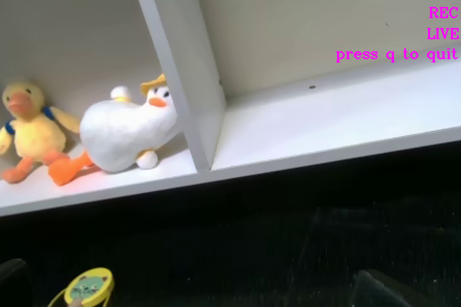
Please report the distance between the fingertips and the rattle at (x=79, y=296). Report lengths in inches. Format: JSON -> {"estimate_in": 11.0}
